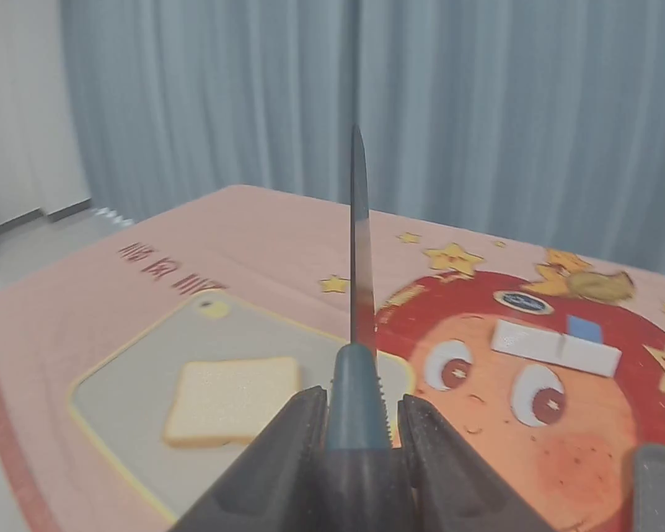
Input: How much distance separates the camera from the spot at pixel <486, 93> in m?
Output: 0.755 m.
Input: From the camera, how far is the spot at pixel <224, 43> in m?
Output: 1.119 m.
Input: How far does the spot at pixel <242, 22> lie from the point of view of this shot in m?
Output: 1.059 m.
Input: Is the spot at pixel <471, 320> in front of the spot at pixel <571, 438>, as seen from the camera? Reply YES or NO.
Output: NO.
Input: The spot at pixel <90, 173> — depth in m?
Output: 2.442 m.
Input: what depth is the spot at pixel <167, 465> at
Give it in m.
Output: 0.199 m.
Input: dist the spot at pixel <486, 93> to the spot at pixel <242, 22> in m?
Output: 0.994 m.
